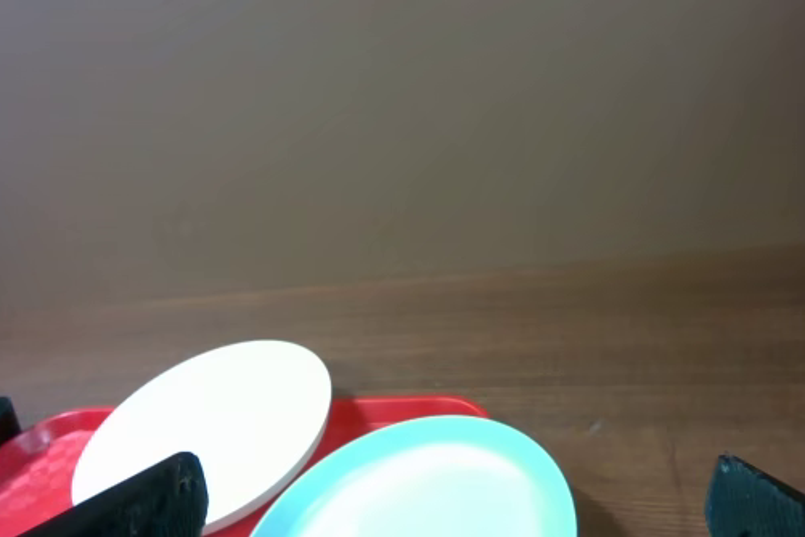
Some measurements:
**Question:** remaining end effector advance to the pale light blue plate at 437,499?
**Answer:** 16.3cm

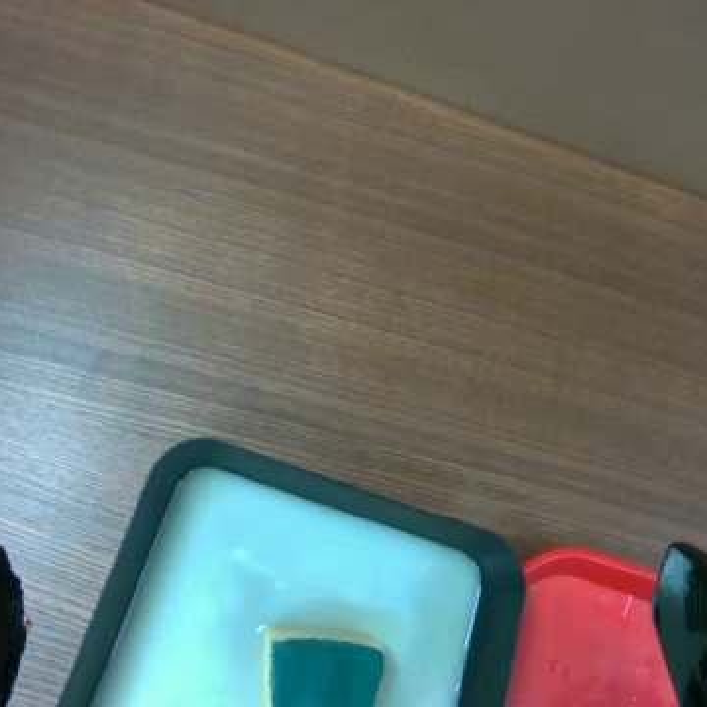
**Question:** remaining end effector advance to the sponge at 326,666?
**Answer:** 12.6cm

